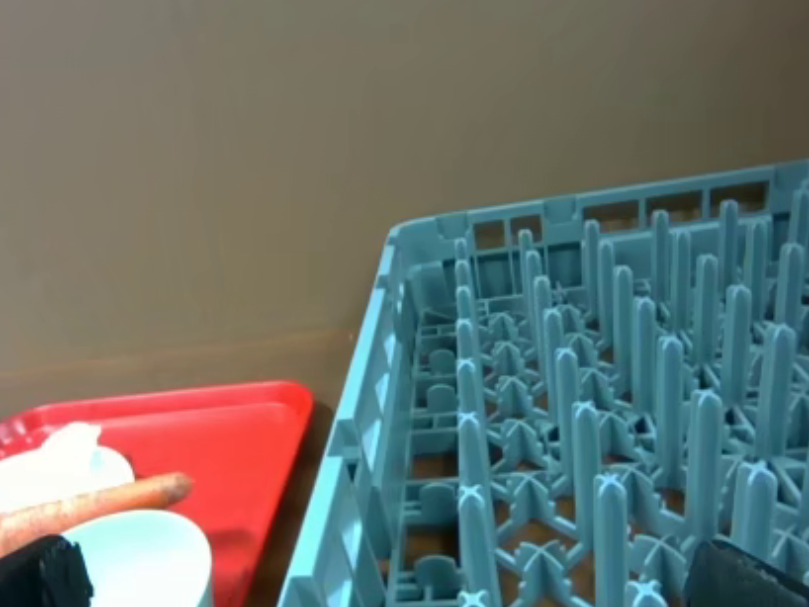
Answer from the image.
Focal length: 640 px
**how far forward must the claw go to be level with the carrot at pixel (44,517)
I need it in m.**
The axial distance from the jaws to the carrot at pixel (44,517) is 0.218 m.

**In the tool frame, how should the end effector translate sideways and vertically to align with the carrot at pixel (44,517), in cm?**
To center the carrot at pixel (44,517) on the tool axis, the gripper moves 19.7 cm left and 17.7 cm down.

